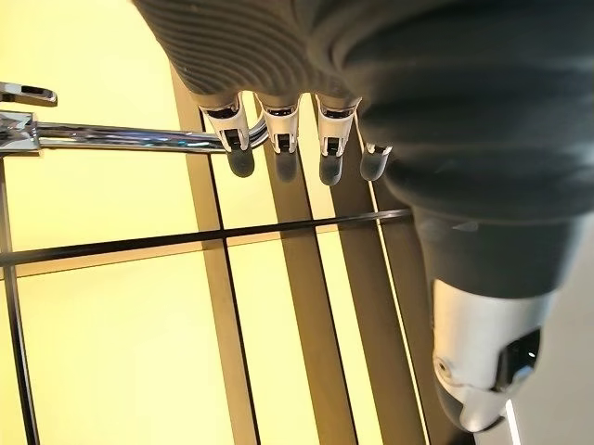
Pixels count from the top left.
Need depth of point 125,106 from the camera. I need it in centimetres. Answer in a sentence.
Measured from the camera, point 125,106 is 56.1 centimetres away.
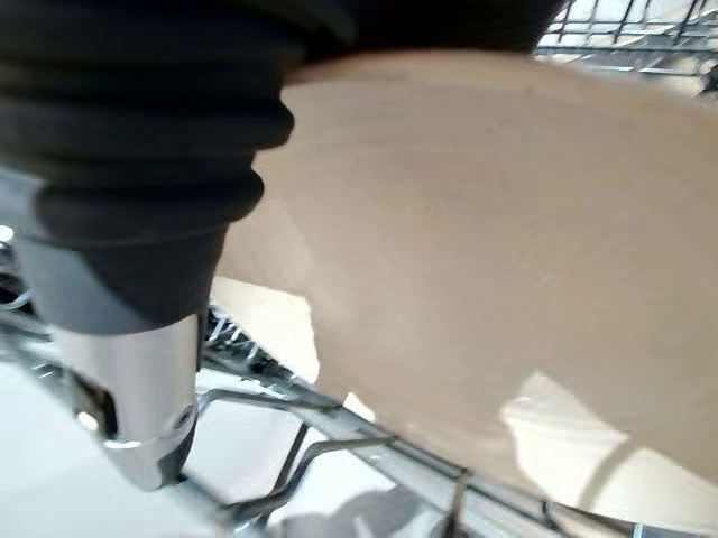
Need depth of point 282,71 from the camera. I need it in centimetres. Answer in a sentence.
Measured from the camera, point 282,71 is 7.0 centimetres away.
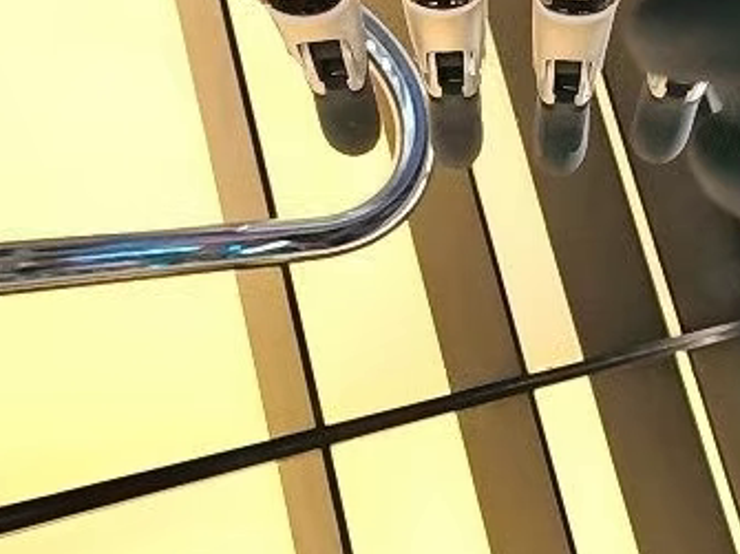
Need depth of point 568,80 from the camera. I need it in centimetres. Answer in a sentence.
Measured from the camera, point 568,80 is 16.6 centimetres away.
